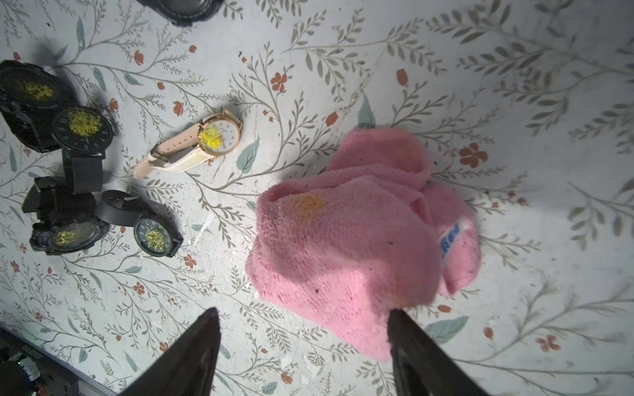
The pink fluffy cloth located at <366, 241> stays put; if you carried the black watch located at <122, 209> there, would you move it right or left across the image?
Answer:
Right.
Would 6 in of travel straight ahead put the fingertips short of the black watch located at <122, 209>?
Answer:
No.
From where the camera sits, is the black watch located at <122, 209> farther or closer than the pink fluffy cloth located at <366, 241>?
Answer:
Farther.
